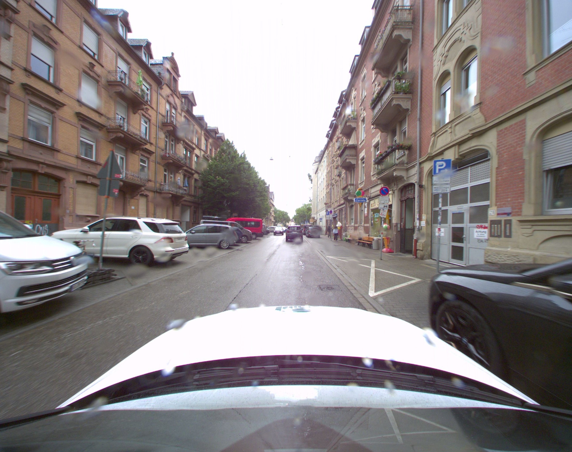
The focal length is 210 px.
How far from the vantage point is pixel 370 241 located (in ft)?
51.3

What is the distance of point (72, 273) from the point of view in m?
3.90

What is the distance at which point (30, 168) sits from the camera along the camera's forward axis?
1150 centimetres

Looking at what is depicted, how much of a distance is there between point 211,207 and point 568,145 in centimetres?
3078

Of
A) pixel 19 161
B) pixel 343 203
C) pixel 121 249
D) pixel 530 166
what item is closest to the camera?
pixel 530 166

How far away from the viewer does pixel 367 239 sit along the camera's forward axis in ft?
53.0

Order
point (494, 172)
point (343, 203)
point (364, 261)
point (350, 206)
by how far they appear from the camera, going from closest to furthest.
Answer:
1. point (494, 172)
2. point (364, 261)
3. point (350, 206)
4. point (343, 203)

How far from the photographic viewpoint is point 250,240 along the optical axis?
20345 mm

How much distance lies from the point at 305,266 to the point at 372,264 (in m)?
2.58

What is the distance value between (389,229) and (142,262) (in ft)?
43.2

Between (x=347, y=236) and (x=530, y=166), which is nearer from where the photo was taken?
(x=530, y=166)

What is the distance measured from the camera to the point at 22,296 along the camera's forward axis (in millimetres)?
3214

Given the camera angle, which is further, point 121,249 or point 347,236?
point 347,236

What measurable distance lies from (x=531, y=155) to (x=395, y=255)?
6.20 metres

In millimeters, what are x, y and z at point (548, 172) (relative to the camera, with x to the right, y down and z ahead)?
(6302, -1248, 5213)

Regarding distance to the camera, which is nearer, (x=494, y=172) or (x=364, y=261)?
(x=494, y=172)

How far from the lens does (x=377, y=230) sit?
16033 mm

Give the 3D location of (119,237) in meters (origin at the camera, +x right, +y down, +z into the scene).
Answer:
(-6.09, 0.44, 7.63)

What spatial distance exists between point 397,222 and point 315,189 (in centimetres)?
4680

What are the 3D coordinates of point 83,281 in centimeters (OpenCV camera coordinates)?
(-405, 111, 419)

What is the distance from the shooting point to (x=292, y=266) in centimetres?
809

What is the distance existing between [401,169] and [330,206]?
74.6 ft

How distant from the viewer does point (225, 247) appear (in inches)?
571
